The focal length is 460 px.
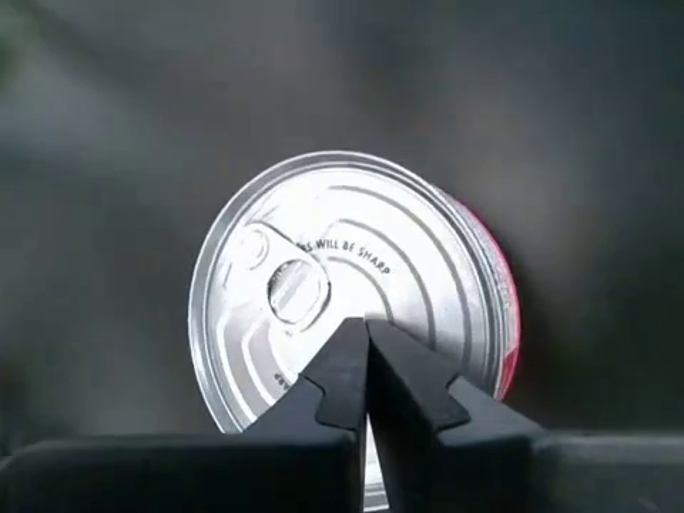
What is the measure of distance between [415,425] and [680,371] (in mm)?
78

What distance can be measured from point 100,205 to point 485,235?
172 millimetres

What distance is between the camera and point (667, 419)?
0.356 feet

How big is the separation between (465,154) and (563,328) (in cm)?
5.3

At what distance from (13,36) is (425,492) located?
30.8cm

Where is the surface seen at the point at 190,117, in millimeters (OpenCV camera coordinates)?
(-60, -55, 181)

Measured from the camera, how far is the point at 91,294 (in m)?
0.207

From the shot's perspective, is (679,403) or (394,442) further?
(679,403)

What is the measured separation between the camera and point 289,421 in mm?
60

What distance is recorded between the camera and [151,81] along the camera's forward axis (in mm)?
193

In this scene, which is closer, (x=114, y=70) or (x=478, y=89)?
(x=478, y=89)

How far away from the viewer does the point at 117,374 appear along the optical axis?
197 millimetres

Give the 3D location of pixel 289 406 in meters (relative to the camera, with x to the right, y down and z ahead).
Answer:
(-0.007, 0.021, 0.064)

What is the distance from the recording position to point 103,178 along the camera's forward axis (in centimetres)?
20.6

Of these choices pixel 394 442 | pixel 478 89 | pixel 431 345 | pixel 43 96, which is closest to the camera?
pixel 394 442

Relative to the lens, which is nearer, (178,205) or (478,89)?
(478,89)

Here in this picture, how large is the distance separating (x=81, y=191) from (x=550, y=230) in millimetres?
200

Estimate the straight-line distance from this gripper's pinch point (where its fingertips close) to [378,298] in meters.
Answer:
0.009

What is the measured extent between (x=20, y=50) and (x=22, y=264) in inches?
4.59

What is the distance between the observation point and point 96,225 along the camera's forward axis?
8.15 inches

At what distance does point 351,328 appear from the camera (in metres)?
0.096

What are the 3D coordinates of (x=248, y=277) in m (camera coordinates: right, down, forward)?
(-0.025, 0.006, 0.123)

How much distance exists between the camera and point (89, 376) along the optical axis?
0.206 metres

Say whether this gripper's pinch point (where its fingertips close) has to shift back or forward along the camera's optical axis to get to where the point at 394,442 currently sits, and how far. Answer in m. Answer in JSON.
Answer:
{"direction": "back", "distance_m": 0.029}

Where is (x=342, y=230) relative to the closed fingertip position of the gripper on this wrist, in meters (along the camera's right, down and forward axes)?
(-0.007, -0.025, 0.005)

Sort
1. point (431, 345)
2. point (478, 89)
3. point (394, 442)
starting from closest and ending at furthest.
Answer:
point (394, 442), point (431, 345), point (478, 89)

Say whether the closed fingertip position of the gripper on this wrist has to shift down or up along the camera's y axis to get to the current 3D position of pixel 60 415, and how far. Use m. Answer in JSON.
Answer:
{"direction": "down", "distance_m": 0.057}
